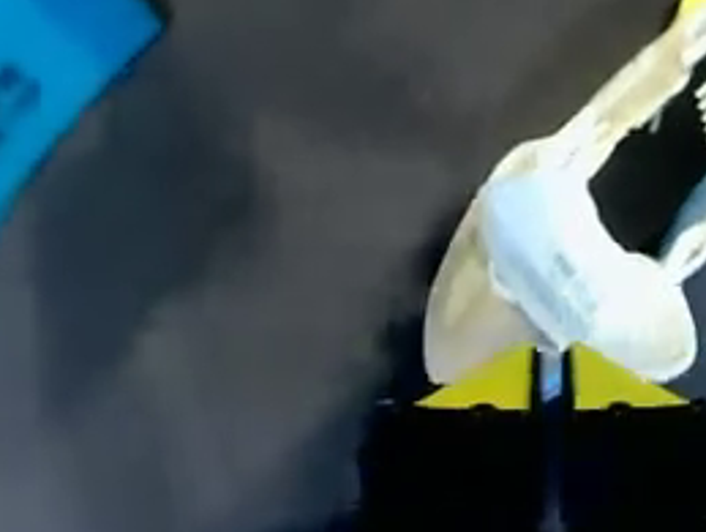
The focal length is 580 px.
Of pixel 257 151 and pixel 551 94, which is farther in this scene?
pixel 257 151

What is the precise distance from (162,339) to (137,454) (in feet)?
0.278

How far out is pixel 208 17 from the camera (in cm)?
35.5

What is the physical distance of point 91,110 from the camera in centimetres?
36.9

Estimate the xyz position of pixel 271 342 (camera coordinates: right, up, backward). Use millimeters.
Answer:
(-50, -46, -342)

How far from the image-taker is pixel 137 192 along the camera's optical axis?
0.360m

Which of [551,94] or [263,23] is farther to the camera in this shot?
[263,23]

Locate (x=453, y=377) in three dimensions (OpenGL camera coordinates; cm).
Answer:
(4.3, -5.2, -26.0)

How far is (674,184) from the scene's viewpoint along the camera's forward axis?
269mm

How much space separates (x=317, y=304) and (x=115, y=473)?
0.200 metres

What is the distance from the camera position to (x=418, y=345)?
327 millimetres

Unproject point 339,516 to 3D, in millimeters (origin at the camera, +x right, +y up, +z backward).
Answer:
(-19, -154, -335)

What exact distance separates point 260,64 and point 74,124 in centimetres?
14.8

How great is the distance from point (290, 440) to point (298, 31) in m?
0.248

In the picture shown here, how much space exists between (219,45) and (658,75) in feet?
0.884

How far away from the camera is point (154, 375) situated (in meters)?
0.357

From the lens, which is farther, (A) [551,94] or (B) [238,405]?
(B) [238,405]

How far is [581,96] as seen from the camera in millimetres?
311

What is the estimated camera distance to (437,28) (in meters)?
0.328

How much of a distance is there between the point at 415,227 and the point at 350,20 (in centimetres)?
13.5

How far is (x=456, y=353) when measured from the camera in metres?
0.262
